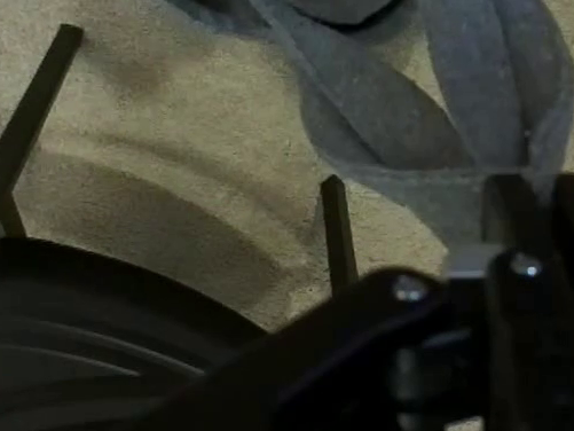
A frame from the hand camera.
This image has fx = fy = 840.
distance from camera to the point at (424, 248) (cm): 127
farther item, the point at (33, 52) vs the point at (110, 284): point at (33, 52)
closer: the point at (89, 370) or the point at (461, 304): point at (461, 304)
